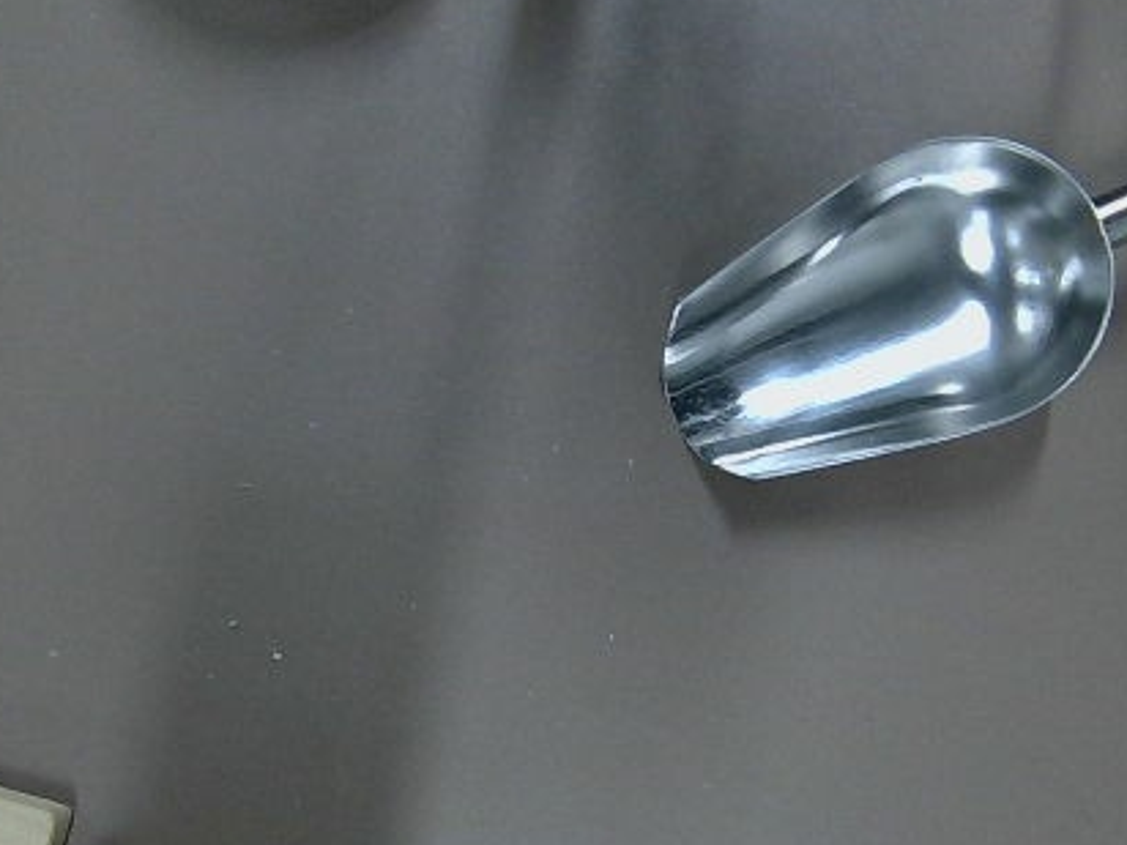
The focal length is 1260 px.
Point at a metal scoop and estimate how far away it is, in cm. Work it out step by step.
Position in the image: (931, 302)
Edge pixels: (963, 138), (1080, 370)
Size in pixels = sqrt((1080 - 963)**2 + (370 - 138)**2) = 260 px
Actual size ~ 8.7 cm
Depth = focal length * actual size / size in pixels = 1260 * 8.7 / 260 = 42.2 cm
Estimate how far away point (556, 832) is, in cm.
44.0
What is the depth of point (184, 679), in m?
0.447
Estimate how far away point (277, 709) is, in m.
0.445
